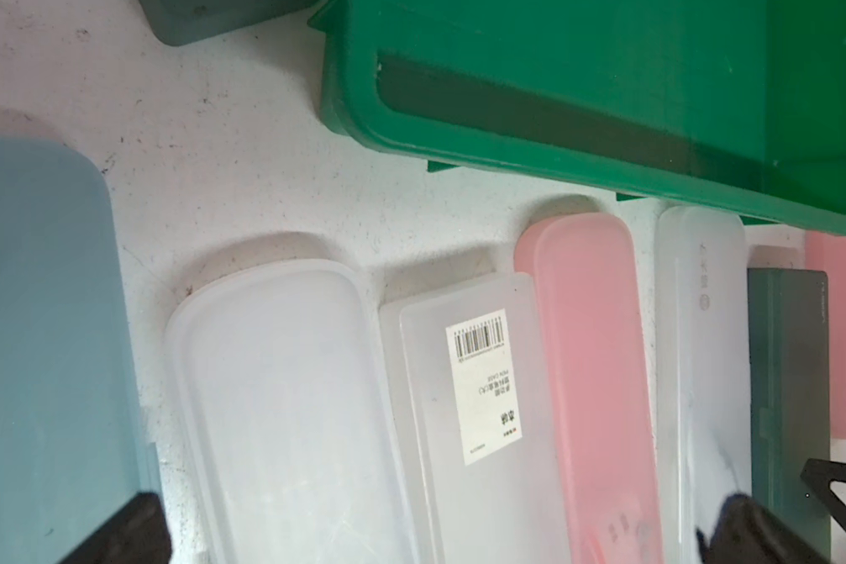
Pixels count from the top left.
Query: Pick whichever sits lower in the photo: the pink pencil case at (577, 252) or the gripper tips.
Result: the gripper tips
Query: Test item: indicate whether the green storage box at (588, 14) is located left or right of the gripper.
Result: right
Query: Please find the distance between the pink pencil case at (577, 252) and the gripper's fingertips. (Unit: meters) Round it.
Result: 0.21
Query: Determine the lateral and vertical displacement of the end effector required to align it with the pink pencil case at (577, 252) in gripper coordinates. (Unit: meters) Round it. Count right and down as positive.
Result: (0.07, 0.06)
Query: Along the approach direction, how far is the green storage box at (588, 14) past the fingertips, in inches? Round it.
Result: 11
